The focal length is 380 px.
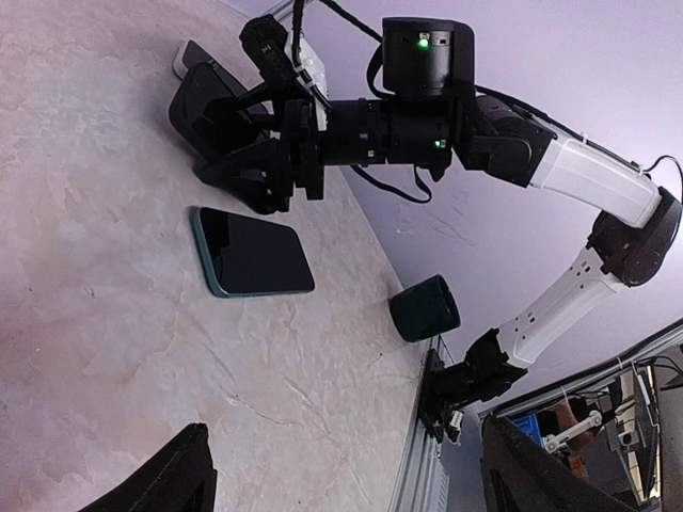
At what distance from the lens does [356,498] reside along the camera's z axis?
0.925 feet

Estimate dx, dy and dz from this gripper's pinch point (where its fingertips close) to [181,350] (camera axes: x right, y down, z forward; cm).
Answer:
(-9.8, 0.6, 11.4)

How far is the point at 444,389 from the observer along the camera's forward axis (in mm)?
547

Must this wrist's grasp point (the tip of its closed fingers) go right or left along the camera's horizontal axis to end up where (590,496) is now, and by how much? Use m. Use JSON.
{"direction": "right", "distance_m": 0.046}

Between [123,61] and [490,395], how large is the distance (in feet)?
2.045

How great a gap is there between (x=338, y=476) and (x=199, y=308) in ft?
0.589

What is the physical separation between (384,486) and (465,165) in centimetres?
31.7

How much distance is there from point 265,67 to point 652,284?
2.719ft

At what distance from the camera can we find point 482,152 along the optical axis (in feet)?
0.952

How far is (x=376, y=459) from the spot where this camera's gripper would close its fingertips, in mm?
292

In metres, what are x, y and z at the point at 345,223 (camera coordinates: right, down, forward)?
(0.004, -0.050, 0.565)

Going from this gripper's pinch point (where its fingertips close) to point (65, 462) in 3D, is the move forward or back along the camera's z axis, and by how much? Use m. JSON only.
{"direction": "forward", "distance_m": 0.021}

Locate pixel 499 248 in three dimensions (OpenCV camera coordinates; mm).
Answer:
(306, -17, 692)

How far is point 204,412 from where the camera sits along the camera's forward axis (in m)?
0.201

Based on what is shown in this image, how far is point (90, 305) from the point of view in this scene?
0.164 metres

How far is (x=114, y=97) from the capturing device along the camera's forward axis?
0.772 feet

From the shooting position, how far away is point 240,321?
0.269m

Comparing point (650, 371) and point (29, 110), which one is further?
point (650, 371)

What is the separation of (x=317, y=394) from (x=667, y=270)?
77.5cm

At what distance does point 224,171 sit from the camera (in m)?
0.288

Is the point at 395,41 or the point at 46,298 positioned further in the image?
the point at 395,41

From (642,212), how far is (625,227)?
4.1cm

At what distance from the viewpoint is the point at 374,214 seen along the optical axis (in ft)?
2.462

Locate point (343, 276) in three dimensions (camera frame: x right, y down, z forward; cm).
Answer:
(0.1, 2.5, 47.2)

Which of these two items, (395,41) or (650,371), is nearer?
(395,41)

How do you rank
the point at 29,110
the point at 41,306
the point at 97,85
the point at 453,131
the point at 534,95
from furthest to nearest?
the point at 534,95 → the point at 453,131 → the point at 97,85 → the point at 29,110 → the point at 41,306

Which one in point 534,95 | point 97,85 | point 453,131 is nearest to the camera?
point 97,85
